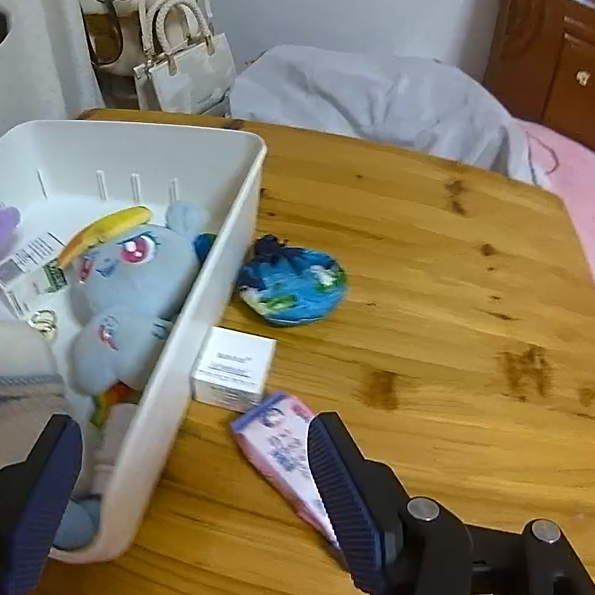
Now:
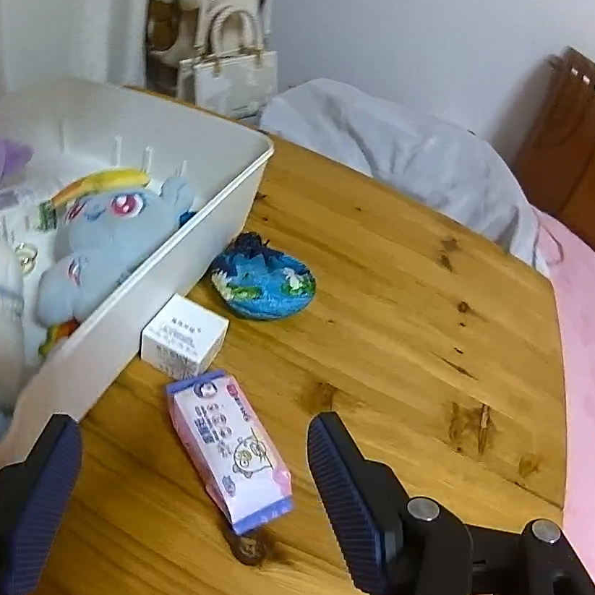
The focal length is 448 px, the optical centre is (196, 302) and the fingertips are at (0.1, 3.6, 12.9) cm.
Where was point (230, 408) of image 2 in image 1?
[301, 429]
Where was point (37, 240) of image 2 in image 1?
[51, 303]
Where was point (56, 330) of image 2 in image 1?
[103, 397]
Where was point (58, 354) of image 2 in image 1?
[129, 434]
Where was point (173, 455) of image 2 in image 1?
[256, 489]
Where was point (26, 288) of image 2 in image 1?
[58, 361]
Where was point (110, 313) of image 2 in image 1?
[166, 374]
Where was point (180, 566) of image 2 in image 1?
out of view
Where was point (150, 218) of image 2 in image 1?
[166, 257]
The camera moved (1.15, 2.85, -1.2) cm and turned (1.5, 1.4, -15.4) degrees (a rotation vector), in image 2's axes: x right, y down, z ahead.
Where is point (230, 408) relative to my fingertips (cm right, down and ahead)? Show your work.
Same point in image 1: (301, 429)
Lens distortion: too large to triangulate
Depth ≈ 24.7 cm
Right of the camera ≈ 1.9 cm
Down from the camera ≈ 6.0 cm
From the fingertips = (right, down, depth) − fingertips = (1.9, 6.0, 24.7) − (0.1, 3.6, 12.9) = (1.8, 2.4, 11.8) cm
Between the fingers? no
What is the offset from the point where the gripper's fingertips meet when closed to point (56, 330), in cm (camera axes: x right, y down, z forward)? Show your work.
Same point in image 1: (103, 397)
Lens distortion: small
Corrected for the turn = (103, 397) rotated by (-1.5, -1.4, 15.4) degrees = (67, 380)
Disparity in y = 380 − 330 = 50 px
Pixels from centre = 380 − 302 = 78 px
Depth = (focal length × move down − pixels from centre × move ahead) ÷ disparity = (448 × 2.85 − 78 × (-1.2)) ÷ 50 = (1276.8 − (-93.6)) ÷ 50 = 1370.4 ÷ 50 = 27.4 cm
Right of the camera ≈ -8.9 cm
Down from the camera ≈ 1.7 cm
From the fingertips = (right, down, depth) − fingertips = (-8.9, 1.7, 27.4) − (0.1, 3.6, 12.9) = (-9.0, -1.9, 14.5) cm
Between the fingers? no
